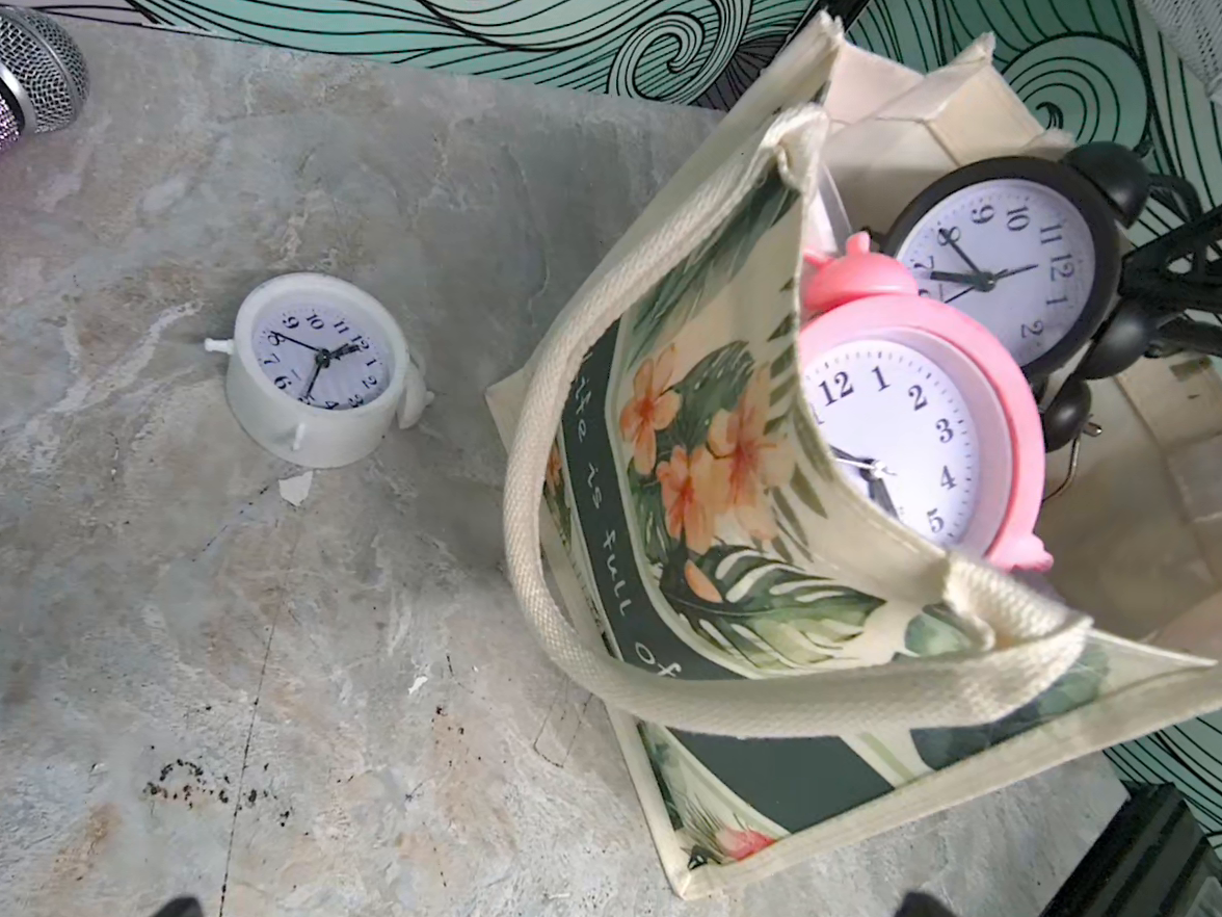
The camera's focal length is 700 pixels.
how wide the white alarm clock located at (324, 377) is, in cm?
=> 9.3 cm
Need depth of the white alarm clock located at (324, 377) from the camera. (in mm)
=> 353 mm
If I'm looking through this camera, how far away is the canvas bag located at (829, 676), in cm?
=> 19.9 cm
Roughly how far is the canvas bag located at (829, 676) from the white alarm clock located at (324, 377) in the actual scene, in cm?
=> 27.0 cm
